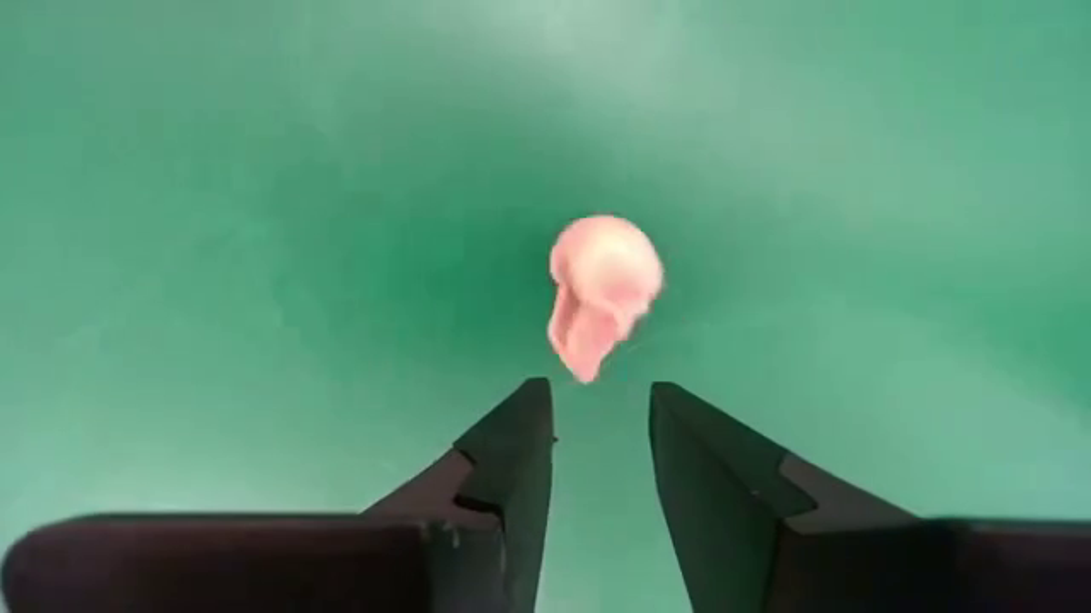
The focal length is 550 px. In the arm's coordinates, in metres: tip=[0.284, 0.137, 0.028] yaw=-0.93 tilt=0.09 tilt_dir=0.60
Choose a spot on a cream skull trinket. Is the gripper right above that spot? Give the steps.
Cream skull trinket: at (600, 293)
Spot straight below the gripper: (599, 368)
Gap right in the picture ≈ -0.001 m
Gap up in the picture ≈ 0.019 m
Picture right, in the arm's axes = (cos(yaw), sin(yaw)) = (cos(-0.93), sin(-0.93)) = (0.598, -0.802)
Picture up, in the arm's axes = (-sin(yaw), cos(yaw)) = (0.802, 0.598)
Move = gap right · picture right + gap up · picture up = -0.001 · (0.598, -0.802) + 0.019 · (0.802, 0.598) = (0.015, 0.012) m
Target = tip + move = (0.284, 0.137) + (0.015, 0.012) = (0.299, 0.149) m
Length of the move = √(0.015² + 0.012²) = 0.019 m
Lined up (within 0.02 m)? 0.019 < 0.02, so yes
